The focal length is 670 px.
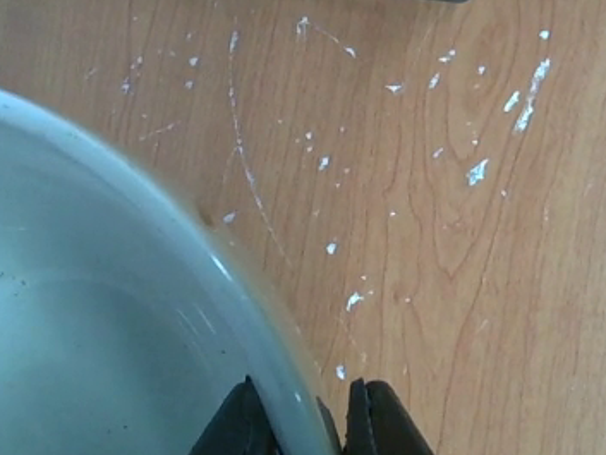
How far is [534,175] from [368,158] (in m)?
0.075

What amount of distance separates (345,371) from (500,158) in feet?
0.392

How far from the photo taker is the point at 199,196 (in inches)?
13.57

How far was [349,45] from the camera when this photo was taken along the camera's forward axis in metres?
0.318

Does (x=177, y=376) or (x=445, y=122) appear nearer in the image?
(x=177, y=376)

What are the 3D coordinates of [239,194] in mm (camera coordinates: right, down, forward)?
(-32, -17, 337)

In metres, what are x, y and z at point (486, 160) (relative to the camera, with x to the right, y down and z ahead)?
(0.081, -0.030, 0.295)

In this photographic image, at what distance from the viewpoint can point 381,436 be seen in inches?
2.95

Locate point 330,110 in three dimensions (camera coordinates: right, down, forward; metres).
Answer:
(0.013, -0.056, 0.321)

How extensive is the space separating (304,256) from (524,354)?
107 millimetres

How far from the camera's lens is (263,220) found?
0.332 meters

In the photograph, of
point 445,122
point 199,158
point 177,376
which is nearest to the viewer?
point 177,376

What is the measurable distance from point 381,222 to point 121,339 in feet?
0.653

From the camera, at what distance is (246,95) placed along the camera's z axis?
0.337 m

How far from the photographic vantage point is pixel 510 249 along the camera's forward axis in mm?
291

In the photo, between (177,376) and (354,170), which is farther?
(354,170)

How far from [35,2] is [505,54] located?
0.891 ft

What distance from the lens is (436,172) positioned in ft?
0.992

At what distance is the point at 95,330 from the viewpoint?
0.128 m

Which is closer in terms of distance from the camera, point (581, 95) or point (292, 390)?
point (292, 390)

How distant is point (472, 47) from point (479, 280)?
104 millimetres

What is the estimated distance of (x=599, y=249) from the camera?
278mm

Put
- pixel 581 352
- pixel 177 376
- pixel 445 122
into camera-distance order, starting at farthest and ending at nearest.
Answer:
pixel 445 122
pixel 581 352
pixel 177 376
